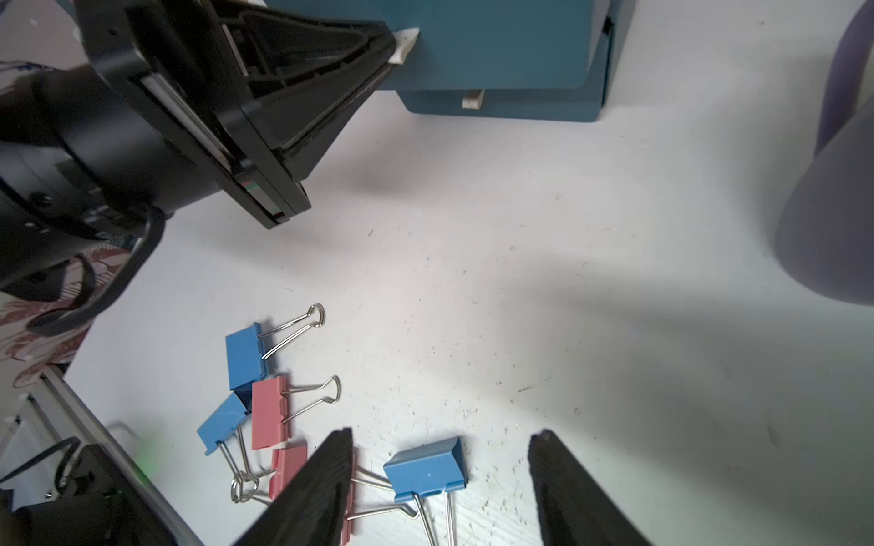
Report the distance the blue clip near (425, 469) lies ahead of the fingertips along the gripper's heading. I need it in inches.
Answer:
2.4 inches in the pointing direction.
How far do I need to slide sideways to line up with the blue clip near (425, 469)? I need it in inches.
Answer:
For the blue clip near (425, 469): 0.4 inches to the left.
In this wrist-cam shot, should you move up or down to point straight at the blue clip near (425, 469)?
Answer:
Direction: down.
